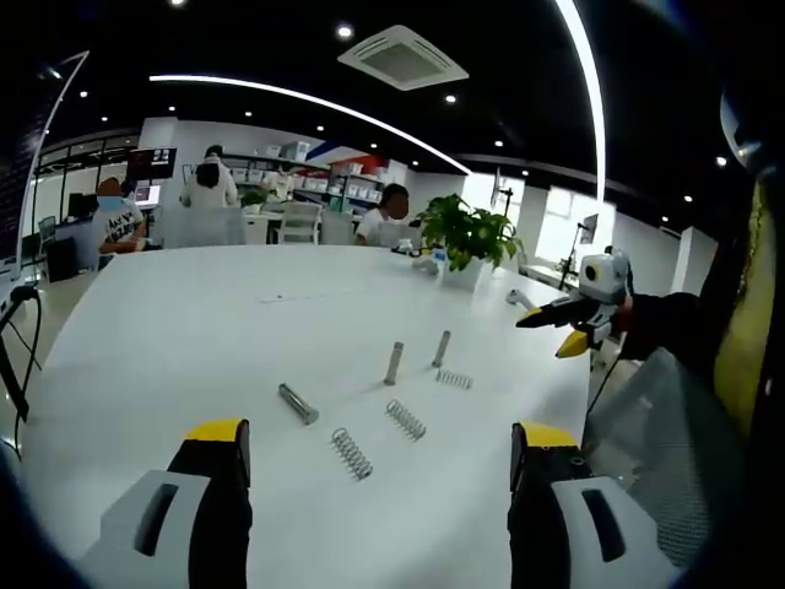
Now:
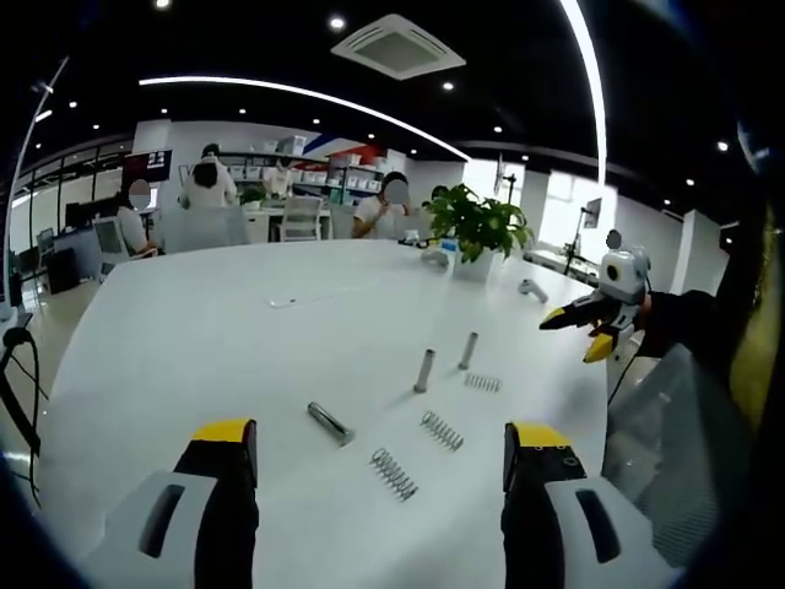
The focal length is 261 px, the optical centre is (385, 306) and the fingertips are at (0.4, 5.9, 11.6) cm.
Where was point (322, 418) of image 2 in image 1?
[291, 400]
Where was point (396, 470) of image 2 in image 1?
[354, 452]
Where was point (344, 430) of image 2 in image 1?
[308, 410]
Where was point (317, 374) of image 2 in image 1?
[295, 364]
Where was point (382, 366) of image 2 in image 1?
[356, 359]
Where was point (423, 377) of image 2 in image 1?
[393, 370]
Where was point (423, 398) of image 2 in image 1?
[392, 390]
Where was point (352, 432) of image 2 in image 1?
[316, 412]
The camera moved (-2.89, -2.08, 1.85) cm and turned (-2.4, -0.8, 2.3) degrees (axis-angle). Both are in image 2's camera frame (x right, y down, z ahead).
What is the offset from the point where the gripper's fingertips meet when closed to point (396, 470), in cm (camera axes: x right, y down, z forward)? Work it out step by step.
In image 1: (354, 452)
Lens distortion: too large to triangulate
Depth by eye ≈ 20.1 cm
Right of the camera ≈ 1.0 cm
Down from the camera ≈ 14.8 cm
Offset = (right, down, depth) − fingertips = (1.0, 14.8, 20.1) − (0.4, 5.9, 11.6) = (0.6, 8.9, 8.5) cm
Is that point where the fingertips would close? no
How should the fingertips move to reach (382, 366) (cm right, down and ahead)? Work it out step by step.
In image 1: (356, 359)
Lens distortion: small
With the camera's turn undone = (356, 359) rotated by (2.4, 0.8, -2.3) degrees = (362, 349)
Disparity in x = 362 − 382 = -20 px
Pixels from centre = 362 − 385 = -23 px
Depth = (focal length × move right − pixels from centre × move ahead) ÷ disparity = (261 × (-2.89) − (-23) × 1.85) ÷ (-20) = (-754.29 − (-42.55)) ÷ (-20) = -711.74 ÷ (-20) = 35.6 cm
Right of the camera = (x − centre x) × depth ÷ focal length = (382 − 385) × 35.6 ÷ 261 = -0.4 cm
Down from the camera = (y − centre y) × depth ÷ focal length = (366 − 306) × 35.6 ÷ 261 = 8.2 cm
Offset = (right, down, depth) − fingertips = (-0.4, 8.2, 35.6) − (0.4, 5.9, 11.6) = (-0.8, 2.3, 24.0) cm
Is that point where the fingertips would close? no
